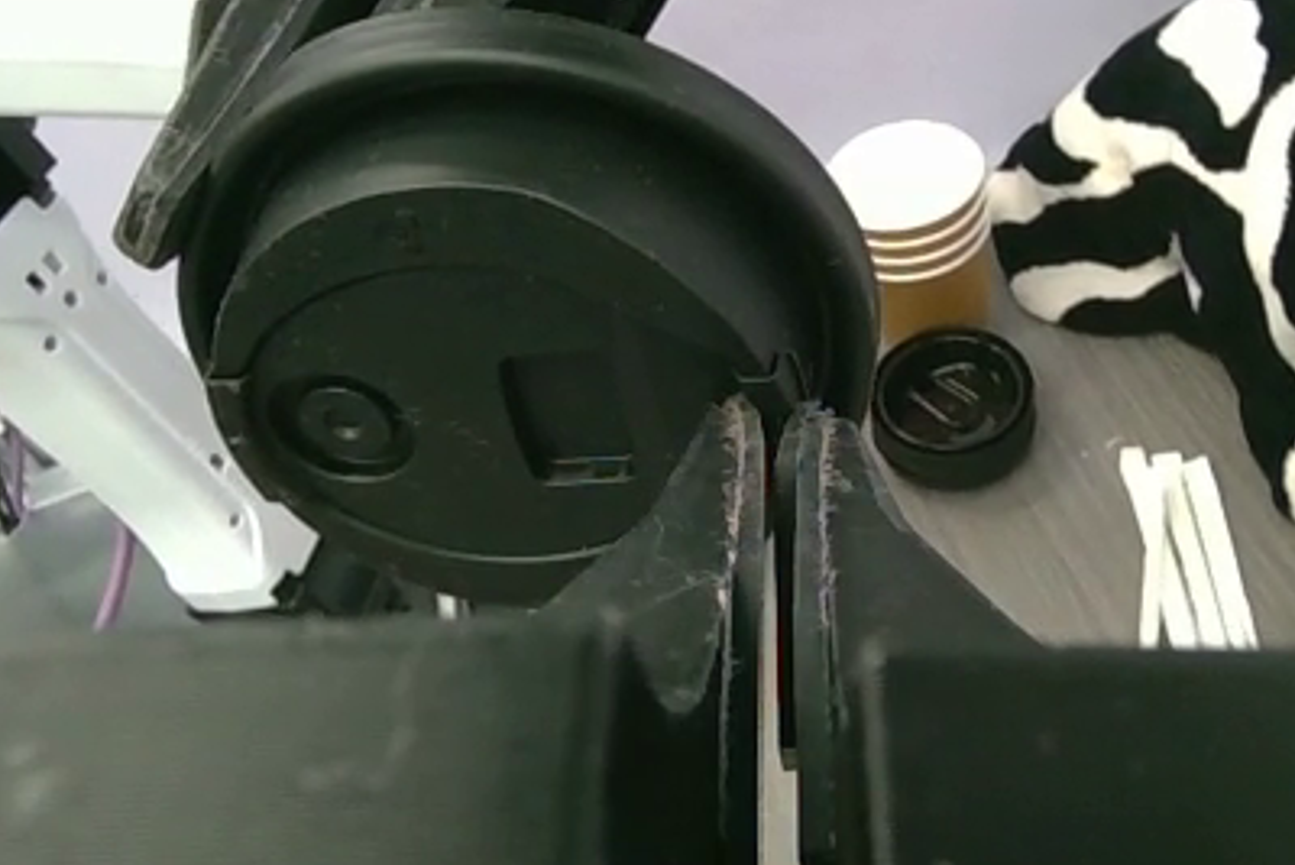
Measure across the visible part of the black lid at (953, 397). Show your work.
True span ~ 8.9 cm
Edge pixels: (953, 328), (953, 487)
Apparent span = 487 - 328 = 159 px
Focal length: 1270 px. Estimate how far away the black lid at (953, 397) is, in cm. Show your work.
Depth = focal length * true span / apparent span = 1270 * 8.9 / 159 = 71.1 cm
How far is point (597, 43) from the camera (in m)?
0.143
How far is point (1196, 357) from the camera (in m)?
0.722
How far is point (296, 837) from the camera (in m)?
0.032
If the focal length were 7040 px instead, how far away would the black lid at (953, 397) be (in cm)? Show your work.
Depth = focal length * true span / apparent span = 7040 * 8.9 / 159 = 394.1 cm
